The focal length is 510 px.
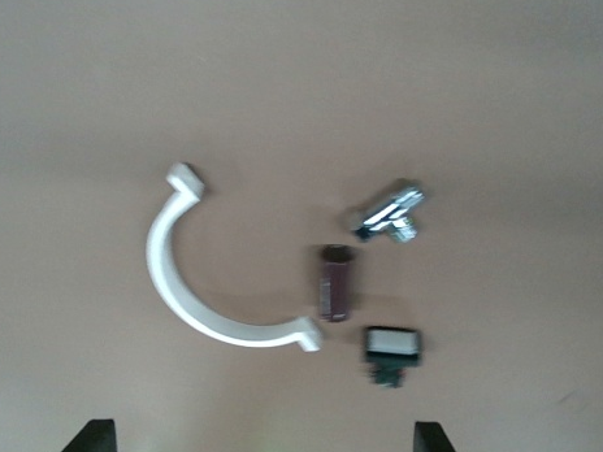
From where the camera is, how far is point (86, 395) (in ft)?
1.815

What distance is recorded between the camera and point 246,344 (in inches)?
17.92

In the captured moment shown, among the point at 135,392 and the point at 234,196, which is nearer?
the point at 234,196

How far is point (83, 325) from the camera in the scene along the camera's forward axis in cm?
50.4

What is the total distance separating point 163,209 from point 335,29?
8.01 inches

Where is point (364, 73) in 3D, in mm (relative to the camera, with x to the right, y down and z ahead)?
(44, -106, 359)

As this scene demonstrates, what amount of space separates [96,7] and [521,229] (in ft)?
1.167

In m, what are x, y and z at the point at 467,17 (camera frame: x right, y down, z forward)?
(0.107, -0.135, 0.336)

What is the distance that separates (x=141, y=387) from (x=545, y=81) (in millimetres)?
475

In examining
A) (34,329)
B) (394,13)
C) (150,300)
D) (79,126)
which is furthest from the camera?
(34,329)

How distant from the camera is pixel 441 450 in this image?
0.127 metres

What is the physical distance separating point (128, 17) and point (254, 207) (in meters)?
0.166

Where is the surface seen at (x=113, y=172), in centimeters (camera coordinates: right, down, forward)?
(-15.6, -4.5, 42.0)

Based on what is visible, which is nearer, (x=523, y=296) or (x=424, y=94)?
(x=424, y=94)

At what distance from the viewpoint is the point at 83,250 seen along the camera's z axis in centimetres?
46.1

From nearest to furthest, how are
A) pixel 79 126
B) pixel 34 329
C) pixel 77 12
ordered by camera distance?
pixel 77 12
pixel 79 126
pixel 34 329

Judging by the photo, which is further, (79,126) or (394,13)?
(79,126)

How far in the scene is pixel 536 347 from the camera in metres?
0.445

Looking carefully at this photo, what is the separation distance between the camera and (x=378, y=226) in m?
0.390

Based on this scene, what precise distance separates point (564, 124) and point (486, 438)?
32.4 centimetres

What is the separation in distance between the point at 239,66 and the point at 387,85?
106mm

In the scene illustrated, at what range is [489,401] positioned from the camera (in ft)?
1.577

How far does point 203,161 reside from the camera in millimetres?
405
